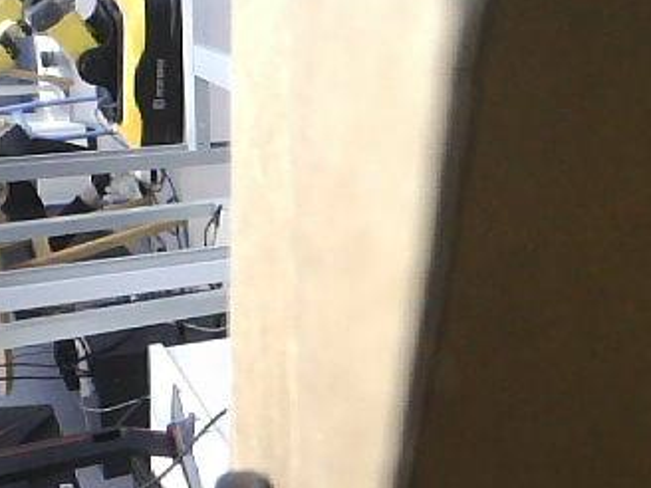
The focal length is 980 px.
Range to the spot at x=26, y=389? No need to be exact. 341 centimeters
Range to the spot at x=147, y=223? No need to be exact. 295 centimeters
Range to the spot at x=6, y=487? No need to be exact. 203 centimeters
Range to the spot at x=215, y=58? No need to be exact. 249 centimeters
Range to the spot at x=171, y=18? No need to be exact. 280 centimeters
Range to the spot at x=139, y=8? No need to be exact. 277 centimeters
